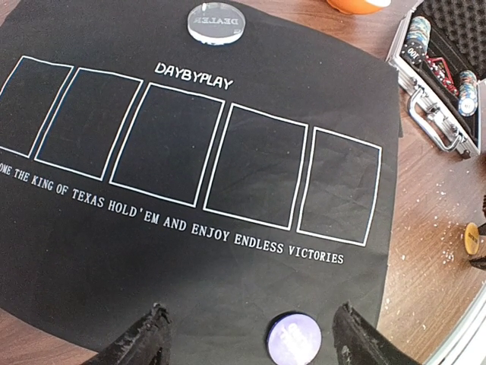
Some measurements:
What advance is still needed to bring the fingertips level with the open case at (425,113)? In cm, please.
Around 25.9 cm

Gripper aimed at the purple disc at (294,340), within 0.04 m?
Nope

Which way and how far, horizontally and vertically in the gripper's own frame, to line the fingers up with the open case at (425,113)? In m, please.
Right: 0.249 m, up: 0.061 m

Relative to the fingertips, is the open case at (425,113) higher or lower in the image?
Higher

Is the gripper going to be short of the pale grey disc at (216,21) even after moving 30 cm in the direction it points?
Nope

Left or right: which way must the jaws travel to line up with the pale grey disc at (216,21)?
Left

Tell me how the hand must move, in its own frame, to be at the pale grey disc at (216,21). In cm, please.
Left: 3.9 cm, up: 15.0 cm, forward: 21.3 cm

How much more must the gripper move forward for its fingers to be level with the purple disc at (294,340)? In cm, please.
Around 4.9 cm

